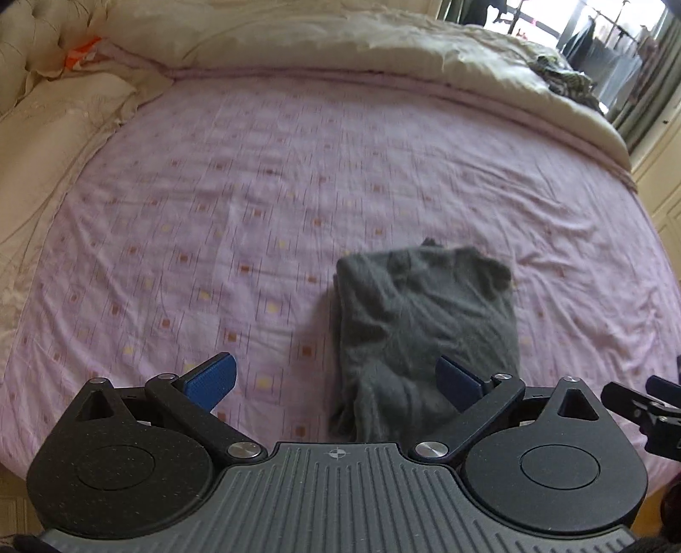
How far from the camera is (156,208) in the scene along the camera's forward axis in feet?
1.250

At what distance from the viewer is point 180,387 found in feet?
0.298

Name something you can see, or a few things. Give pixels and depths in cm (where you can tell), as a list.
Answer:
- small dark grey garment (426, 336): 30.0 cm
- pink patterned bed sheet (256, 204): 40.3 cm
- cream wardrobe (664, 178)

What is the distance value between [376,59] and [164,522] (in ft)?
2.576

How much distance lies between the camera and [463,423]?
71 mm

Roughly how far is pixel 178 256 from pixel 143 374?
14.8cm

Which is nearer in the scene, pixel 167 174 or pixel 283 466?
pixel 283 466

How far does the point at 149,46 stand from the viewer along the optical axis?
49.1cm

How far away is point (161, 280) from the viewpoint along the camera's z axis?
0.332 m

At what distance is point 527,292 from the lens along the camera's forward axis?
0.389 metres

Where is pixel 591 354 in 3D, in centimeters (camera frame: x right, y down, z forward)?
(37.9, 10.4, 35.3)

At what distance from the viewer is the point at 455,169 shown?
1.630ft

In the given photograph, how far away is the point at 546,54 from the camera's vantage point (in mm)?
838

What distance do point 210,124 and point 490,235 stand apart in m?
0.508

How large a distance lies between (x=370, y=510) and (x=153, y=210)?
17.57 inches

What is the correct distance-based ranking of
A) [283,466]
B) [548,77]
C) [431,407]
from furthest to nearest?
[548,77] → [431,407] → [283,466]

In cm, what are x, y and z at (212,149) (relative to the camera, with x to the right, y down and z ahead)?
(-20.2, -21.8, 45.1)

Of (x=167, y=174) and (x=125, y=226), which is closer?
(x=125, y=226)
